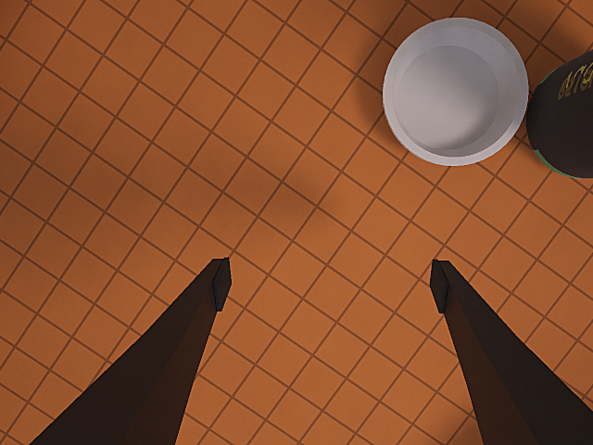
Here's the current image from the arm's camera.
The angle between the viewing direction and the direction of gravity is 6 deg.
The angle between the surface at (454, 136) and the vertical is 90 deg.
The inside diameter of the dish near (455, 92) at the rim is 2.2 inches.
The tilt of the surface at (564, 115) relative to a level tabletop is 90 deg.
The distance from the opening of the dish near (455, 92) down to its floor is 0.5 inches.
